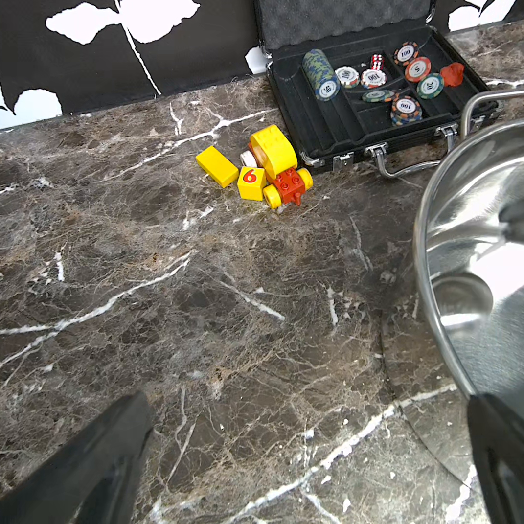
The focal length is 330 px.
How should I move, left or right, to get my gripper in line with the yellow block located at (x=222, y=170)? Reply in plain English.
To reach the yellow block located at (x=222, y=170), the hand has to go left.
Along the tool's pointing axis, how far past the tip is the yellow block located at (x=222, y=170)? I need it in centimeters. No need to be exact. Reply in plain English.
The yellow block located at (x=222, y=170) lies ahead of the gripper tips, along the gripper axis, by 36 cm.
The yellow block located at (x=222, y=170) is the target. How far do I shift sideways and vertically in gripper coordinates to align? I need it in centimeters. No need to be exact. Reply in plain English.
To line the gripper up with the yellow block located at (x=222, y=170) in its own frame, it should move 11 cm to the left and 5 cm down.
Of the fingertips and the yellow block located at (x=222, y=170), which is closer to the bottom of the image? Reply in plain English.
The fingertips are closer to the bottom edge than the yellow block located at (x=222, y=170).
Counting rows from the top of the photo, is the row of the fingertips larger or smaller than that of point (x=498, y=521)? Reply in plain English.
The row number is smaller for the fingertips.
